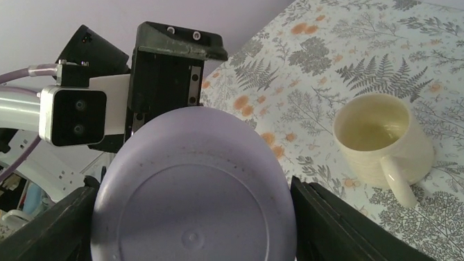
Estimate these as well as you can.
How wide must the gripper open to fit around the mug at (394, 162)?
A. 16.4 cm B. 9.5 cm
B
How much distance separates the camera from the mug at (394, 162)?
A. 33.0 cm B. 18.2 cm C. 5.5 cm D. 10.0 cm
A
